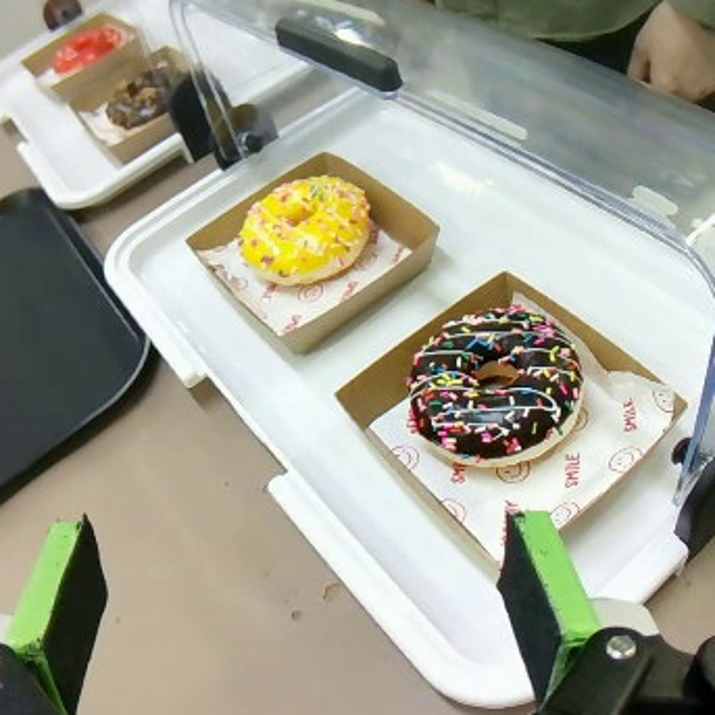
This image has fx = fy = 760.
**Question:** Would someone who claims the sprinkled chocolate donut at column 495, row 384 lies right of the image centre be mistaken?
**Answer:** no

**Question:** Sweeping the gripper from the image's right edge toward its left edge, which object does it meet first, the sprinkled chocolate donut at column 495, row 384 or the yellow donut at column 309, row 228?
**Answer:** the sprinkled chocolate donut

